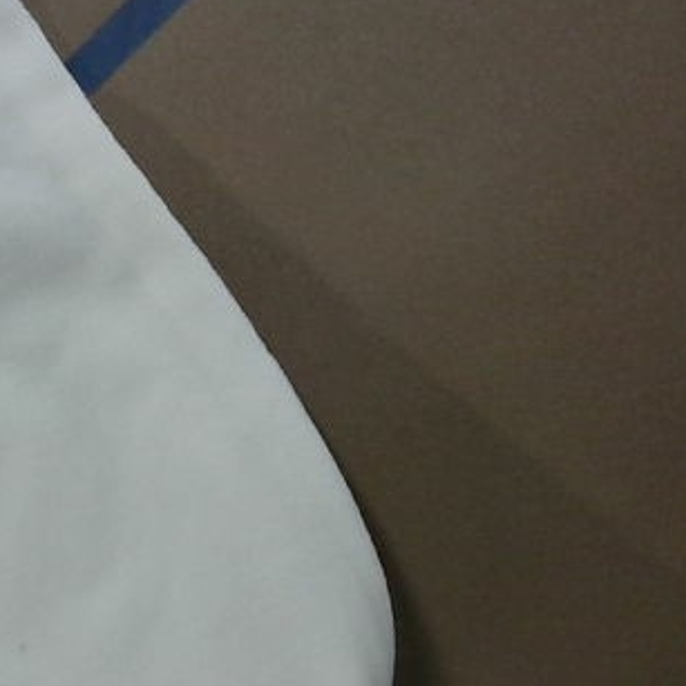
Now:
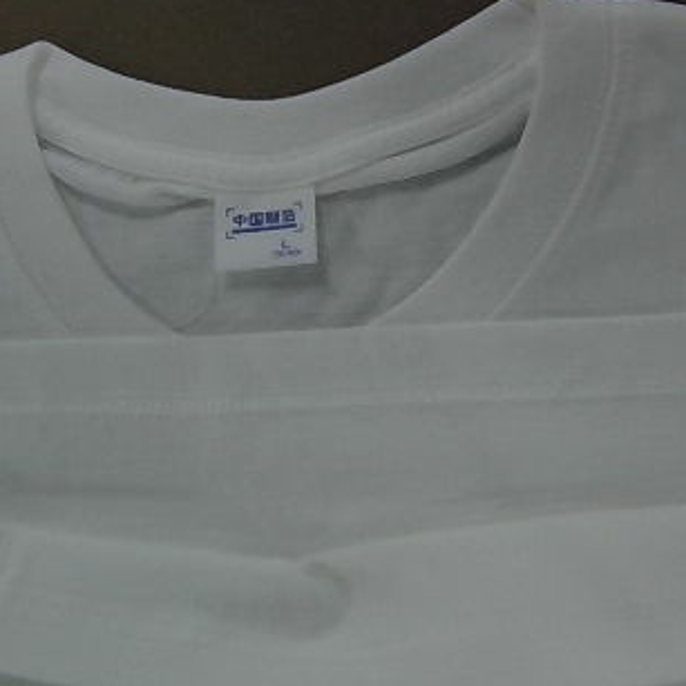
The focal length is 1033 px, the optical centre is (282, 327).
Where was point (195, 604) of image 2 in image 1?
out of view
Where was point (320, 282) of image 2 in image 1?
out of view
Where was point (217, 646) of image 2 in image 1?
out of view
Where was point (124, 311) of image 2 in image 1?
out of view
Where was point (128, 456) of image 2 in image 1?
out of view
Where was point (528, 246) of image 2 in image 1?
out of view
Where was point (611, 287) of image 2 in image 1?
out of view
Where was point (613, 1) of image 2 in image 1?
out of view
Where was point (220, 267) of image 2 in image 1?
out of view
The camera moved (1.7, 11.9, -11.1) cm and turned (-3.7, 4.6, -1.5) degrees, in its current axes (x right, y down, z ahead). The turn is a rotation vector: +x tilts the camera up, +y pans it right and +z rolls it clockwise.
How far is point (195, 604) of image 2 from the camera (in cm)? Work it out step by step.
Match in image 1: out of view, so can't triangulate
Estimated depth ≈ 30.3 cm
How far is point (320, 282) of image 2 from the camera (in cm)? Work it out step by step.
Match in image 1: out of view, so can't triangulate
Estimated depth ≈ 30.3 cm
